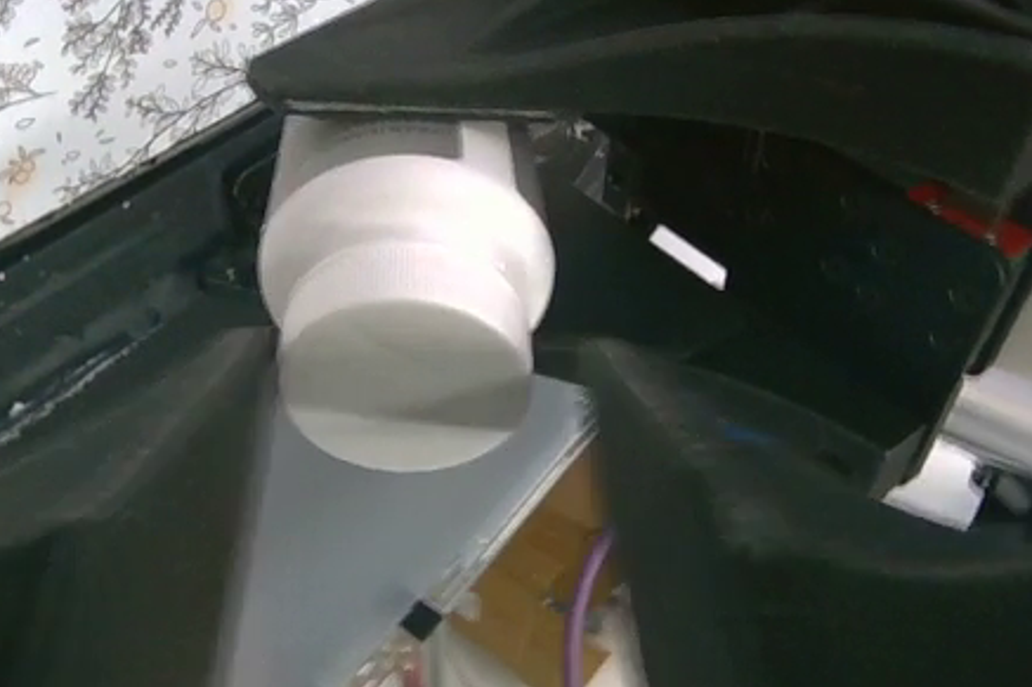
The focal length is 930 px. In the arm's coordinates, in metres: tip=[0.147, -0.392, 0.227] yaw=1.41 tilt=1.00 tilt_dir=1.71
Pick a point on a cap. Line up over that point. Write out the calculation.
Cap: pixel (407, 362)
Going straight down, the gripper lands at: (424, 354)
Gap right in the image ≈ -0.009 m
Gap up in the image ≈ 0.007 m
Image right, in the arm's axes = (cos(yaw), sin(yaw)) = (cos(1.41), sin(1.41)) = (0.160, 0.987)
Image up, in the arm's axes = (-sin(yaw), cos(yaw)) = (-0.987, 0.160)
Move = gap right * image right + gap up * image up = -0.009 * (0.160, 0.987) + 0.007 * (-0.987, 0.160) = (-0.008, -0.008) m
Goal = tip + move = (0.147, -0.392) + (-0.008, -0.008) = (0.139, -0.400) m
Length of the move = sqrt((-0.008)^2 + (-0.008)^2) = 0.011 m
Lined up to begin with (within 0.02 m)? 0.011 < 0.02, so yes
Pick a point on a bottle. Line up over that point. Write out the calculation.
Bottle: pixel (407, 258)
Going straight down, the gripper lands at: (424, 354)
Gap right in the image ≈ -0.005 m
Gap up in the image ≈ 0.022 m
Image right, in the arm's axes = (cos(yaw), sin(yaw)) = (cos(1.41), sin(1.41)) = (0.160, 0.987)
Image up, in the arm's axes = (-sin(yaw), cos(yaw)) = (-0.987, 0.160)
Move = gap right * image right + gap up * image up = -0.005 * (0.160, 0.987) + 0.022 * (-0.987, 0.160) = (-0.023, -0.001) m
Goal = tip + move = (0.147, -0.392) + (-0.023, -0.001) = (0.124, -0.393) m
Length of the move = sqrt((-0.023)^2 + (-0.001)^2) = 0.023 m
Lined up to begin with (within 0.02 m)? 0.023 >= 0.02, so no
